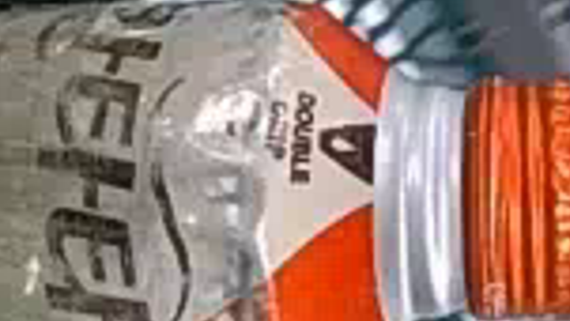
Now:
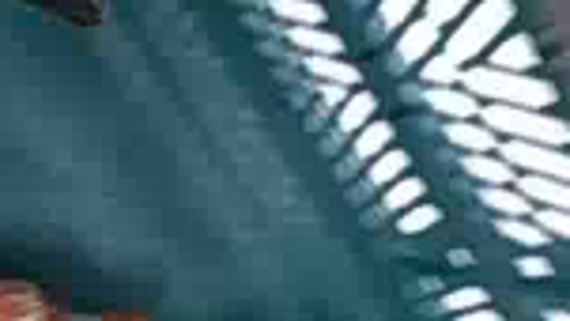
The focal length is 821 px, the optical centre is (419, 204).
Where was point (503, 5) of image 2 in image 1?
[426, 10]
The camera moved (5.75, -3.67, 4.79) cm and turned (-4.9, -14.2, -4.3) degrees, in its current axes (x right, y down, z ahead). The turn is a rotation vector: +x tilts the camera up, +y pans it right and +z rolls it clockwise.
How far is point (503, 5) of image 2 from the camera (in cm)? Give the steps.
Same point in image 1: (426, 10)
Lens distortion: small
Without the rotation = (426, 10) rotated by (4.9, 14.2, 4.3) degrees = (655, -66)
Shift in x = 655 - 503 = 152 px
Pixels from centre = 655 - 419 = 236 px
Depth = (focal length * move right - pixels from centre * move ahead) / shift = (821 * 5.75 - 236 * 4.79) / 152 = (4720.75 - 1130.44) / 152 = 3590.31 / 152 = 23.6 cm
